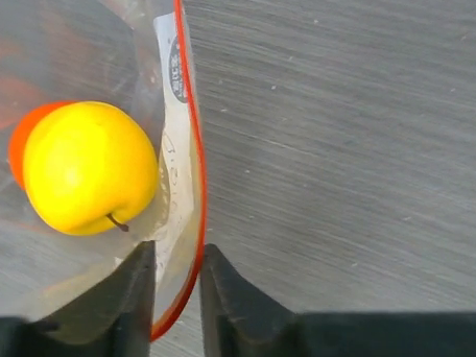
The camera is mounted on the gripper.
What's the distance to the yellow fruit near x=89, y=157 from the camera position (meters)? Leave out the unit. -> 0.230
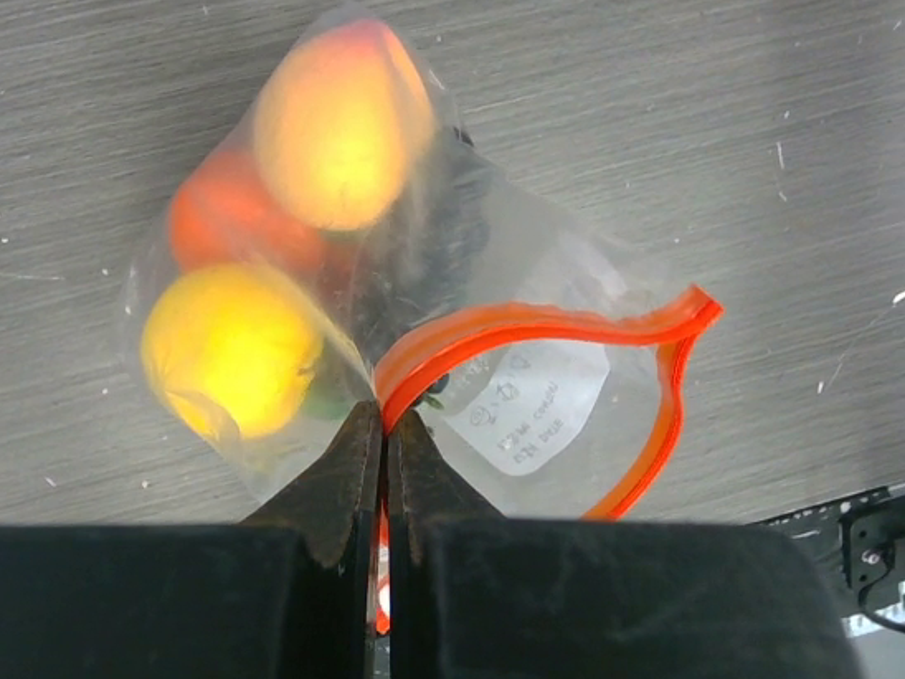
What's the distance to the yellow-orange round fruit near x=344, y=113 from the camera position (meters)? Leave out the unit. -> 0.365
